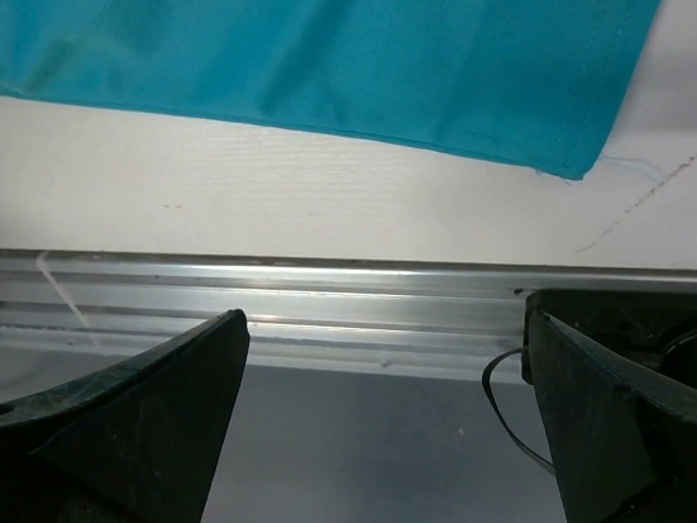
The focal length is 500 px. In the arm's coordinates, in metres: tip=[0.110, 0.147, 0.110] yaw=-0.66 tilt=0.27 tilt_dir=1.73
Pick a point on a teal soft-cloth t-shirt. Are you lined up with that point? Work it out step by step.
Teal soft-cloth t-shirt: pixel (499, 61)
Going straight down, the gripper lands at: (438, 161)
Error right in the picture ≈ 0.022 m
Error up in the picture ≈ 0.046 m
Picture right, in the arm's axes = (cos(yaw), sin(yaw)) = (cos(-0.66), sin(-0.66)) = (0.790, -0.613)
Picture up, in the arm's axes = (-sin(yaw), cos(yaw)) = (0.613, 0.790)
Move = error right × picture right + error up × picture up = 0.022 × (0.790, -0.613) + 0.046 × (0.613, 0.790) = (0.046, 0.023) m
New position = tip + move = (0.110, 0.147) + (0.046, 0.023) = (0.156, 0.170) m
Length of the move = √(0.046² + 0.023²) = 0.051 m
Lined up (within 0.02 m)? 0.051 ≥ 0.02, so no
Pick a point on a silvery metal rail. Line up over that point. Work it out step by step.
Silvery metal rail: pixel (377, 318)
Going straight down, the gripper lands at: (438, 161)
Error right in the picture ≈ -0.032 m
Error up in the picture ≈ -0.107 m
Picture right, in the arm's axes = (cos(yaw), sin(yaw)) = (cos(-0.66), sin(-0.66)) = (0.790, -0.613)
Picture up, in the arm's axes = (-sin(yaw), cos(yaw)) = (0.613, 0.790)
Move = error right × picture right + error up × picture up = -0.032 × (0.790, -0.613) + (-0.107) × (0.613, 0.790) = (-0.091, -0.065) m
New position = tip + move = (0.110, 0.147) + (-0.091, -0.065) = (0.019, 0.082) m
Length of the move = √((-0.091)² + (-0.065)²) = 0.112 m
Lined up before the move (within 0.02 m)? 0.112 ≥ 0.02, so no
